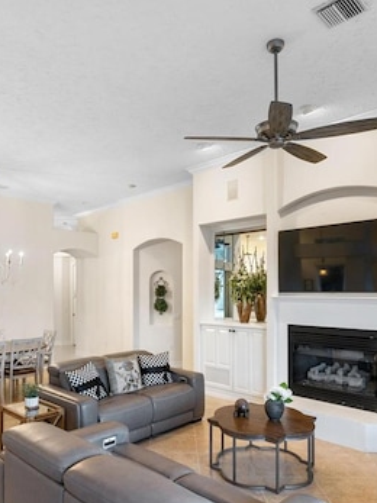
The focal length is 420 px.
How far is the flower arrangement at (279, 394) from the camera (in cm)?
378.9
